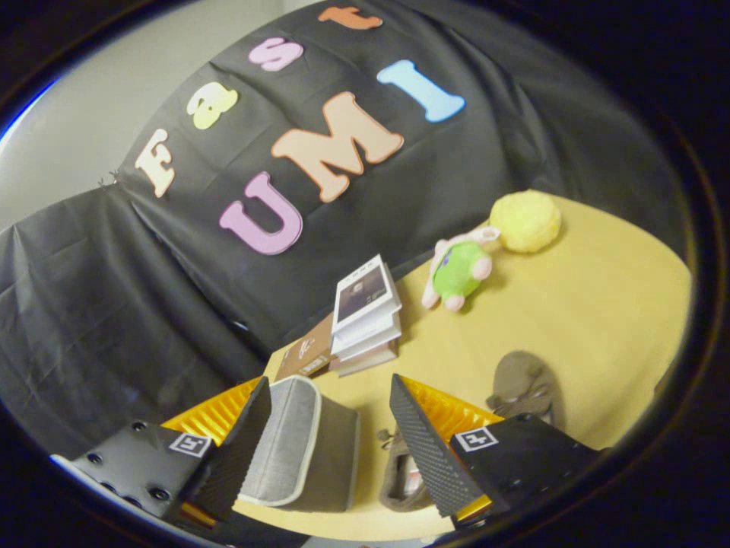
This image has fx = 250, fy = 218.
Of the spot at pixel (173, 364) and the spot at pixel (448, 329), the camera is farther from the spot at pixel (173, 364).
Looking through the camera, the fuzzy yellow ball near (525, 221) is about 443 mm away.
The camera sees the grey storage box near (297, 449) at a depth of 231 mm.
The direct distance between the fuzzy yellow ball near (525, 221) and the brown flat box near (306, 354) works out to 652 mm.
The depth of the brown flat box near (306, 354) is 623 mm.
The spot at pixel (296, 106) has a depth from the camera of 667 mm.
